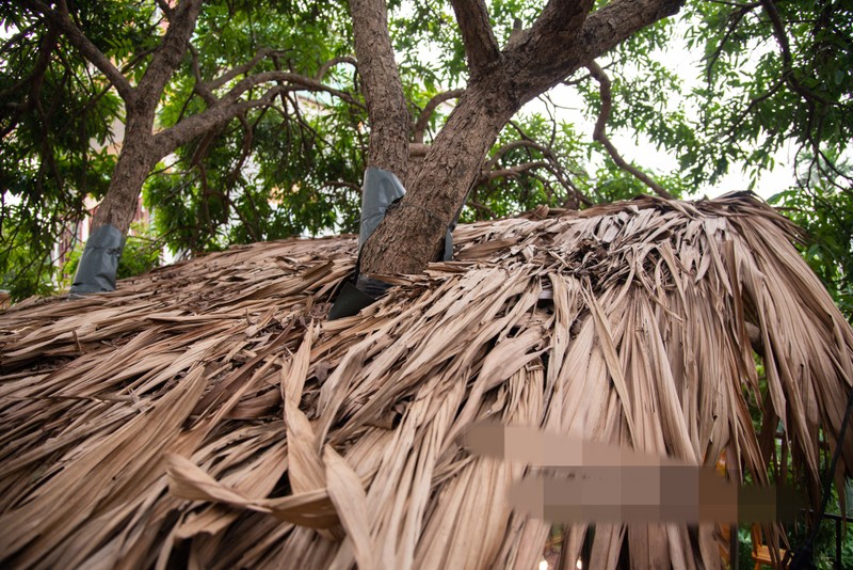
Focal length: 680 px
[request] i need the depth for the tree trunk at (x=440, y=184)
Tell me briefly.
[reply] The depth of the tree trunk at (x=440, y=184) is 263.6 centimeters.
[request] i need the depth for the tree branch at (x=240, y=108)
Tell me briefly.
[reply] The depth of the tree branch at (x=240, y=108) is 441.5 centimeters.
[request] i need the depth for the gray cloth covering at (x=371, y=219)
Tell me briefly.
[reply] The depth of the gray cloth covering at (x=371, y=219) is 278.6 centimeters.
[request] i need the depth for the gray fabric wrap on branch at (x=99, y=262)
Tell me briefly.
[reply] The depth of the gray fabric wrap on branch at (x=99, y=262) is 346.4 centimeters.
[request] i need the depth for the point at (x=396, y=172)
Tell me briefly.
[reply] The depth of the point at (x=396, y=172) is 297.9 centimeters.
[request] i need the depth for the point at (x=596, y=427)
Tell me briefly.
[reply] The depth of the point at (x=596, y=427) is 179.5 centimeters.
